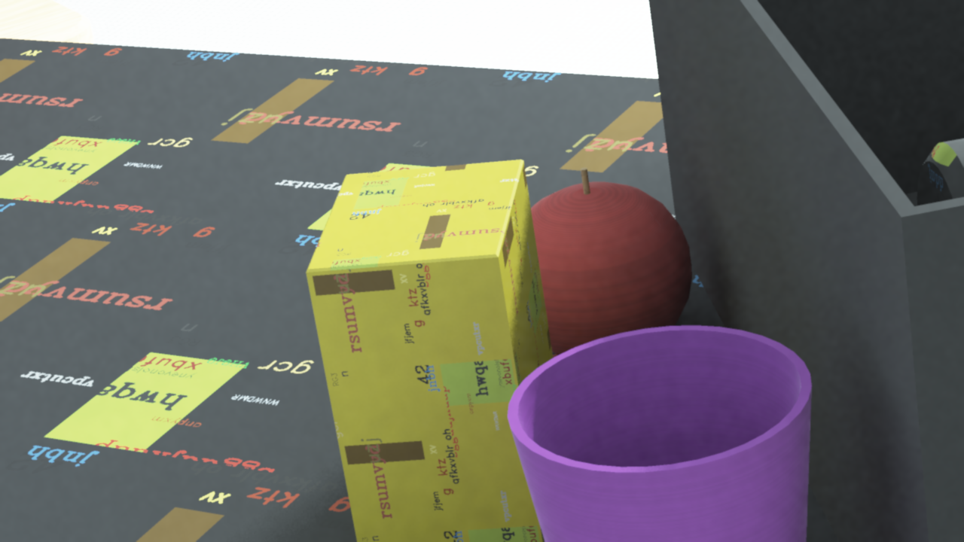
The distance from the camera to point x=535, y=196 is 46.7 inches.
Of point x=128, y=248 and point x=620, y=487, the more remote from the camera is point x=128, y=248.
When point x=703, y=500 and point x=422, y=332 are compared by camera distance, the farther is point x=422, y=332.
